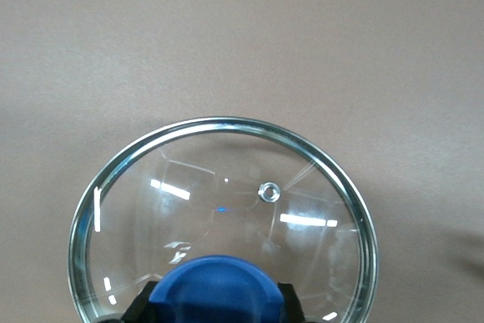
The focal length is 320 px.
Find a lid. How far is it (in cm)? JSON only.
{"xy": [241, 189], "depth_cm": 20.3}
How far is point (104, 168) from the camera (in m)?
0.166
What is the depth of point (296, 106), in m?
0.229
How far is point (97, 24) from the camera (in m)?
0.221
